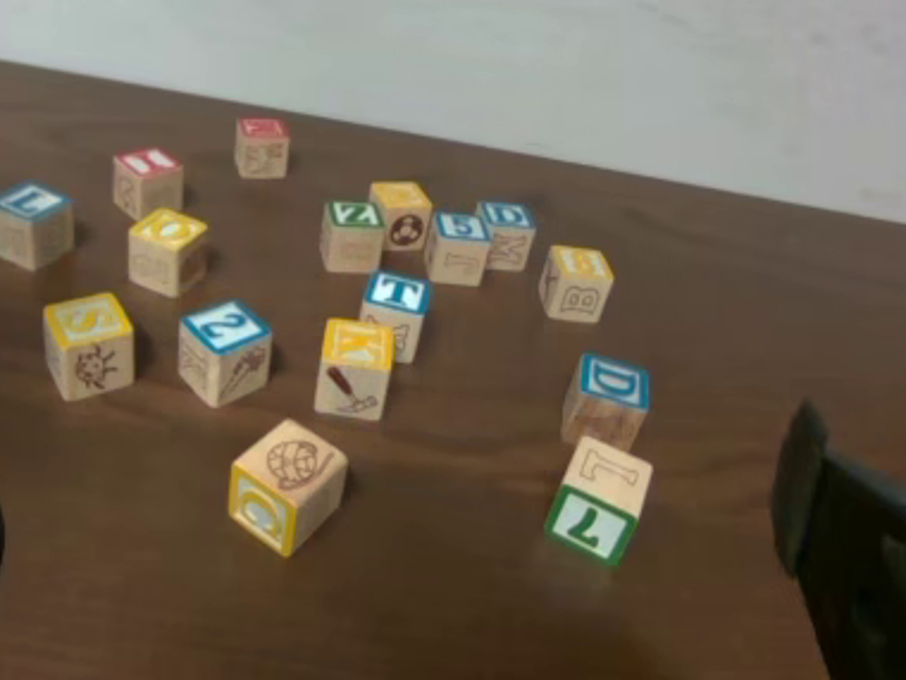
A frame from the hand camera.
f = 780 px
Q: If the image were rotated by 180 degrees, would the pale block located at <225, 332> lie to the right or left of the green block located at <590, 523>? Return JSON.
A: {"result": "right"}
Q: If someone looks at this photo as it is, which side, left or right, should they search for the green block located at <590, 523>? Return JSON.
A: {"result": "right"}
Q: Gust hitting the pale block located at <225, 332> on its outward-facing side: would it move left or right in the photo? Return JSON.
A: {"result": "right"}
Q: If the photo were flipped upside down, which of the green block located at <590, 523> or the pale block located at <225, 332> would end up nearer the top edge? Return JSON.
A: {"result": "the green block"}
